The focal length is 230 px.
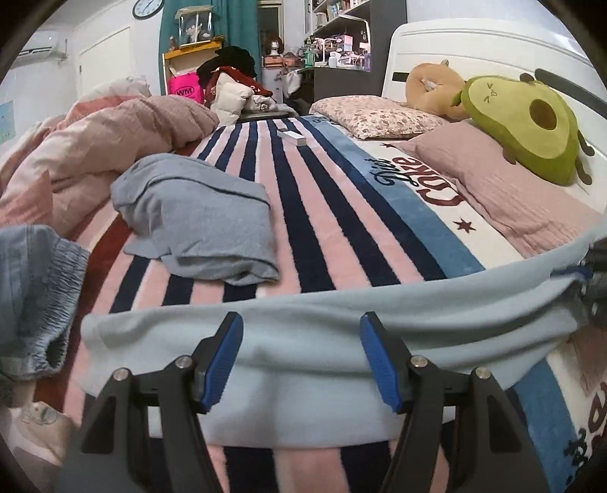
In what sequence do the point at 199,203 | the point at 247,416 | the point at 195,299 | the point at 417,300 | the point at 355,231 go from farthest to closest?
the point at 355,231, the point at 199,203, the point at 195,299, the point at 417,300, the point at 247,416

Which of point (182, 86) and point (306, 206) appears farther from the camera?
point (182, 86)

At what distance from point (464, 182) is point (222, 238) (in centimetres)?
43.2

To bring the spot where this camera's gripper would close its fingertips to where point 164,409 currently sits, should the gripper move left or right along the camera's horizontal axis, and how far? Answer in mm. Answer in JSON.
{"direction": "left", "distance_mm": 40}

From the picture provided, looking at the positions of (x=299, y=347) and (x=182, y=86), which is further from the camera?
(x=182, y=86)

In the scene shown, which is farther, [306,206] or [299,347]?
[306,206]

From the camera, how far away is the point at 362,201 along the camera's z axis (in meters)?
0.341

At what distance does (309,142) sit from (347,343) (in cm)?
59.5

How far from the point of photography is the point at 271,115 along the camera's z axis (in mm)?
1439

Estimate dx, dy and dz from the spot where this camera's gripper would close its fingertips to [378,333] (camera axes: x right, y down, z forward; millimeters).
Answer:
(34, -1, -36)

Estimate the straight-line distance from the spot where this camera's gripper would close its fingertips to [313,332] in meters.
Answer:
0.032

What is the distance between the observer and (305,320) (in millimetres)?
158

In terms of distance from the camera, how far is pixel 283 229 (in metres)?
0.290

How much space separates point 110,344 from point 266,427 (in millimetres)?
143

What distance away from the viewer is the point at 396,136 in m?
0.606

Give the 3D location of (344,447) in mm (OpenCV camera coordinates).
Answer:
(28, 122, 109)

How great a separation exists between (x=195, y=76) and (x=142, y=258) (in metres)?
2.396

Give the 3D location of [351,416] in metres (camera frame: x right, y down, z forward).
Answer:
(0.032, 0.102, 0.119)

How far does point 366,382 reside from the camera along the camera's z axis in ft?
0.444

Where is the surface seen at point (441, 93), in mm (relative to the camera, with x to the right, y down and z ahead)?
(500, -579, 562)

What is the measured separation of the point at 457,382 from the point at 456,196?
15.60 inches

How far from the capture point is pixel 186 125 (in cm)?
59.2

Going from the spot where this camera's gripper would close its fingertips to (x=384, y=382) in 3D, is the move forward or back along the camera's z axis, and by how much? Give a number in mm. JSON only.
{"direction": "back", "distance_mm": 55}

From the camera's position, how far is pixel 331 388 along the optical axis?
134mm

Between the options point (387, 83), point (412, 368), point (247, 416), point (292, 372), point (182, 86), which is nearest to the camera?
point (412, 368)

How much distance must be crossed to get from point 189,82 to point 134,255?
7.829 ft

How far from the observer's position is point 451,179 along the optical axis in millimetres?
396
